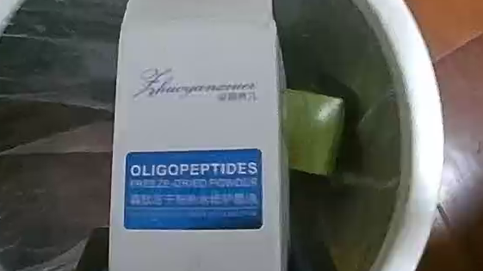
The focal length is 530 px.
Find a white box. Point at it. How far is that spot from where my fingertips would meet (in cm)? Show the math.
Where the fingertips would meet: pixel (208, 256), depth ≈ 12.9 cm
White box: pixel (197, 213), depth ≈ 10.0 cm
Ahead = object depth - fingertip depth = 10.0 - 12.9 = -2.9 cm
Right of the fingertips ≈ -0.2 cm
Down from the fingertips ≈ -1.7 cm
Distance = √(ahead² + right² + down²) = √((-2.9)² + (-0.2)² + (-1.7)²) = 3.4 cm
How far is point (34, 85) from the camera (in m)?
0.30
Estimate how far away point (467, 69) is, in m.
0.43
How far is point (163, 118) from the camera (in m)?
0.11
